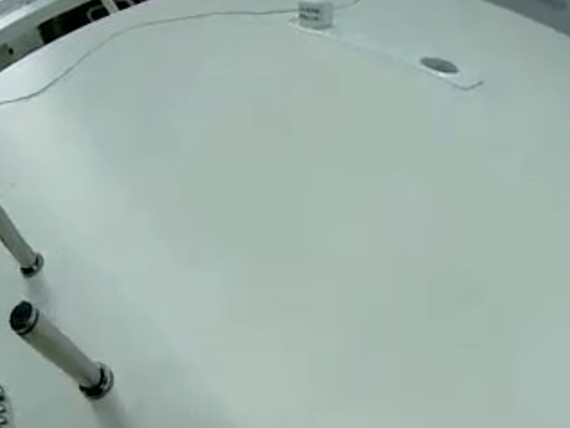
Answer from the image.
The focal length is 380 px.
### Pixel (376, 67) farther than pixel (87, 204) by?
A) 12.2 cm
B) 25.0 cm
A) 12.2 cm

### Please compare pixel (42, 232) and pixel (117, 418) and say which is nearer to the camera.
A) pixel (117, 418)
B) pixel (42, 232)
A) pixel (117, 418)

### farther from camera: pixel (434, 231) or pixel (561, 35)?
A) pixel (561, 35)
B) pixel (434, 231)
A) pixel (561, 35)

### Need depth of pixel (482, 58) from the camera.
A) 59.1 cm
B) 39.2 cm
B) 39.2 cm

### Measure how far pixel (482, 58) and pixel (434, 231) are from each other.
A) 16.2 cm
B) 32.7 cm
B) 32.7 cm

### Can you estimate how far pixel (117, 418) is from pixel (87, 204)?
A) 14.4 cm
B) 23.9 cm
A) 14.4 cm

